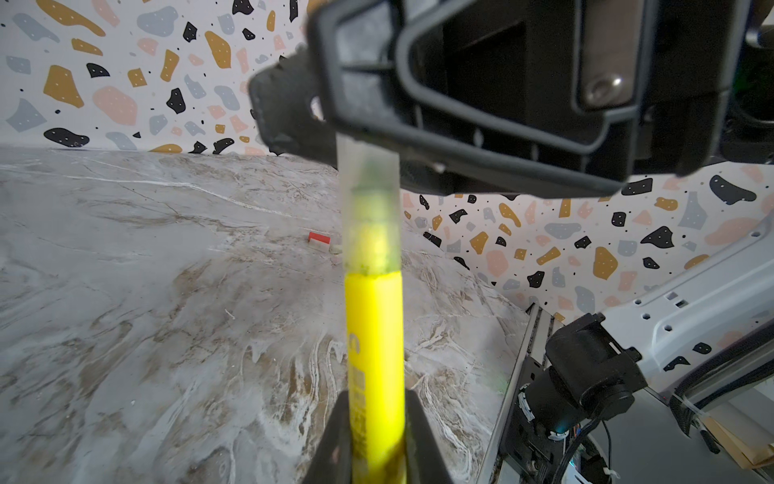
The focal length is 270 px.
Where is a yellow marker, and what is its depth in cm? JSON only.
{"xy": [377, 446], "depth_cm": 6.8}
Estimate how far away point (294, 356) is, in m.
0.31
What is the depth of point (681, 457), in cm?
43.8
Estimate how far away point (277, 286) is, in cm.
38.1
